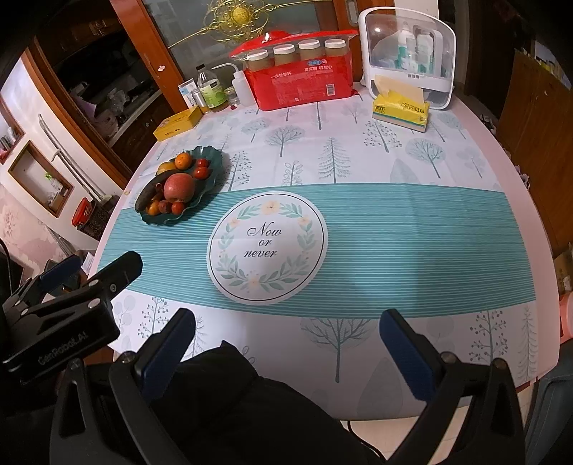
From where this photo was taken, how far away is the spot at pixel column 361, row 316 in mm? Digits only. 263
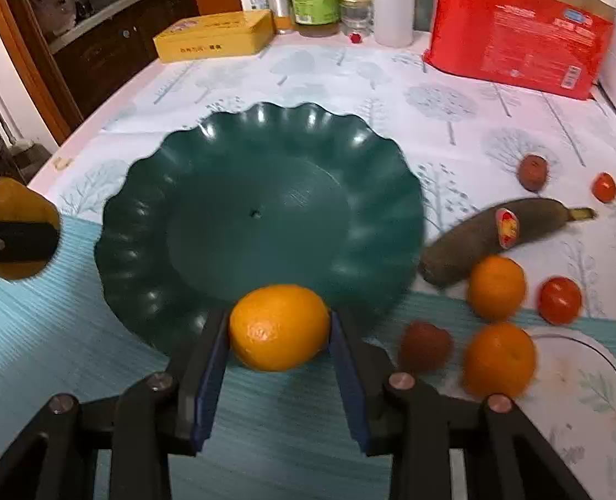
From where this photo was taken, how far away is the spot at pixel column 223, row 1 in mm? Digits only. 525
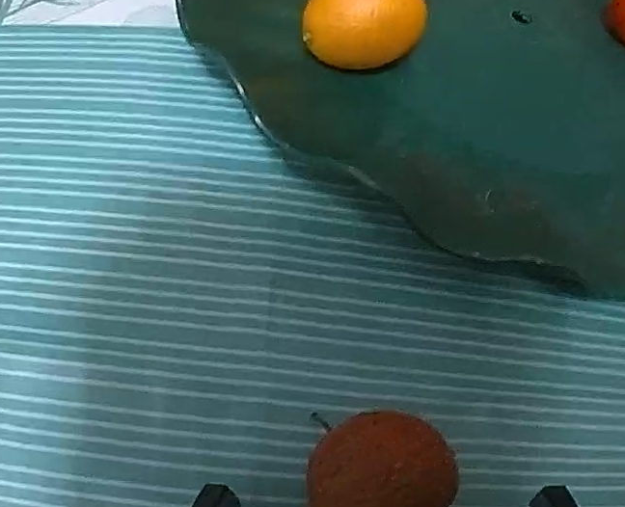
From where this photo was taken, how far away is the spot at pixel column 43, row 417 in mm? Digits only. 125
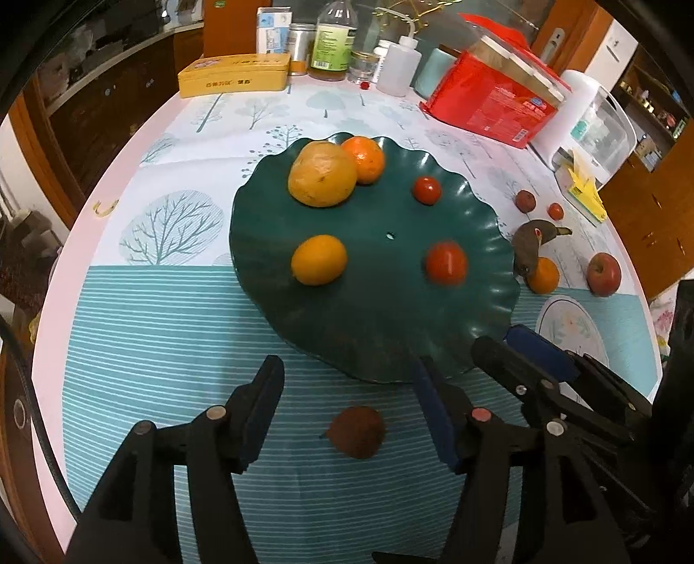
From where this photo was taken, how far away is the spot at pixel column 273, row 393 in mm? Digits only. 98
